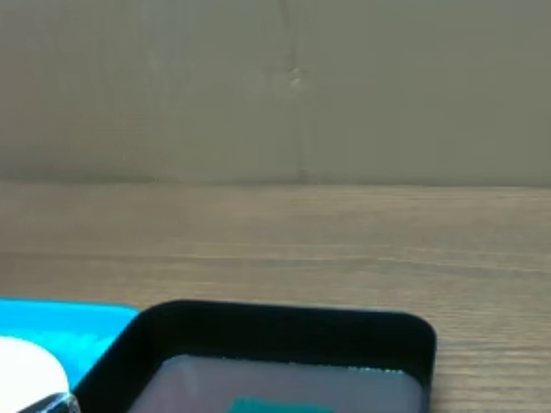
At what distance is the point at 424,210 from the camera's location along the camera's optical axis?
0.567m

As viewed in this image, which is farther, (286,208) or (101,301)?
(286,208)

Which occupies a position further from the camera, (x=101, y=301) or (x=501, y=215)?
(x=501, y=215)

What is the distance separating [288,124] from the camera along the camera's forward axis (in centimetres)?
63.2

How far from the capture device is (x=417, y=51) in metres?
0.558

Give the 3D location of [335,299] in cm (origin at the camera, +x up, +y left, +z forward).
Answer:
(-7.0, -4.6, 45.4)

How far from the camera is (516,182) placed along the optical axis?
0.586 m

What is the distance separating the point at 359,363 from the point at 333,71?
0.317 metres

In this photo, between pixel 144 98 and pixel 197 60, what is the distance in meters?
0.077

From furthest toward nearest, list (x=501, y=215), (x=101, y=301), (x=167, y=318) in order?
(x=501, y=215), (x=101, y=301), (x=167, y=318)

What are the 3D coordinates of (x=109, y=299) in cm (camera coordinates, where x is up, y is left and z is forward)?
(-7.2, 12.6, 49.5)

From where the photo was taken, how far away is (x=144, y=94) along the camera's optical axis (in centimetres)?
66.7

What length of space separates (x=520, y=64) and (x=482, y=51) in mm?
37

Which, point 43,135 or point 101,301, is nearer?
point 101,301

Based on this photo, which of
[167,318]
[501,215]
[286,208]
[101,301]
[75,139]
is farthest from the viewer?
[75,139]

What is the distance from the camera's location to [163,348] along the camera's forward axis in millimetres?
405

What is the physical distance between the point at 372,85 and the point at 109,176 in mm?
330

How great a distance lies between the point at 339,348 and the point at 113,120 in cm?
42.6

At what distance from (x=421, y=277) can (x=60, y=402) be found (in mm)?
396

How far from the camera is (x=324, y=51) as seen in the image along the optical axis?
586 millimetres

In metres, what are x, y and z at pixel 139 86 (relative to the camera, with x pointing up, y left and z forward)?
(0.125, 0.139, 0.664)

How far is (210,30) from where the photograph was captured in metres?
0.610

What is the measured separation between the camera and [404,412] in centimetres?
33.5
